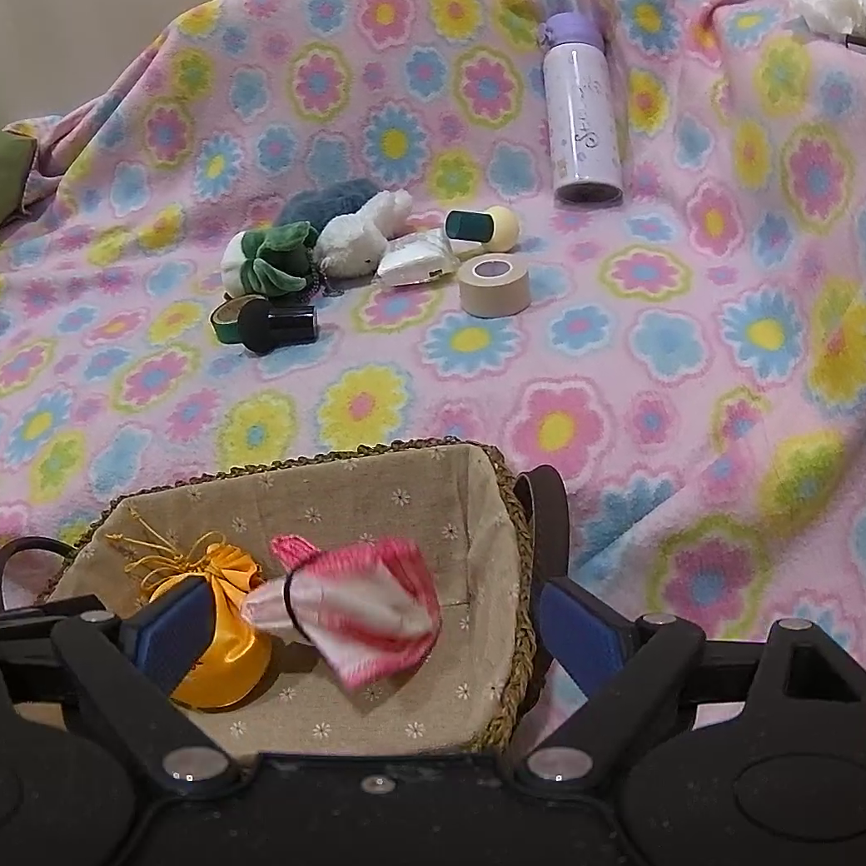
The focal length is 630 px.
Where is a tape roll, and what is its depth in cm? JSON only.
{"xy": [492, 285], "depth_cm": 38.9}
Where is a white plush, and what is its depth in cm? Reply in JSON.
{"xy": [354, 244], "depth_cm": 45.4}
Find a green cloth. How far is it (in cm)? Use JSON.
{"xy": [280, 262], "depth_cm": 46.8}
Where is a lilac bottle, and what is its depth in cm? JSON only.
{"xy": [584, 153], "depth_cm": 47.0}
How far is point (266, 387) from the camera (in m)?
0.384
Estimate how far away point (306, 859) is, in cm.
4.4
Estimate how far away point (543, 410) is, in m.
0.328
